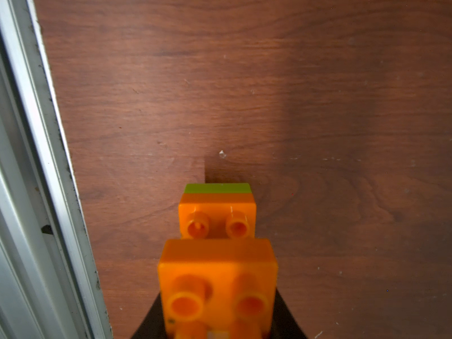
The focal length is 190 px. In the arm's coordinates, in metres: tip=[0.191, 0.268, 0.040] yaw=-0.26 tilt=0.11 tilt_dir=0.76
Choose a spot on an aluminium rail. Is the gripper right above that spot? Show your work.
Aluminium rail: at (32, 176)
Going straight down, the gripper lands at: (219, 228)
Gap right in the image ≈ -0.118 m
Gap up in the image ≈ 0.032 m
Image right, in the arm's axes = (cos(yaw), sin(yaw)) = (cos(-0.26), sin(-0.26)) = (0.966, -0.257)
Image up, in the arm's axes = (-sin(yaw), cos(yaw)) = (0.257, 0.966)
Move = gap right × image right + gap up × image up = -0.118 × (0.966, -0.257) + 0.032 × (0.257, 0.966) = (-0.106, 0.061) m
Goal = tip + move = (0.191, 0.268) + (-0.106, 0.061) = (0.085, 0.329) m
Distance to move = √((-0.106)² + 0.061²) = 0.122 m
Lined up (within 0.02 m)? 0.122 ≥ 0.02, so no
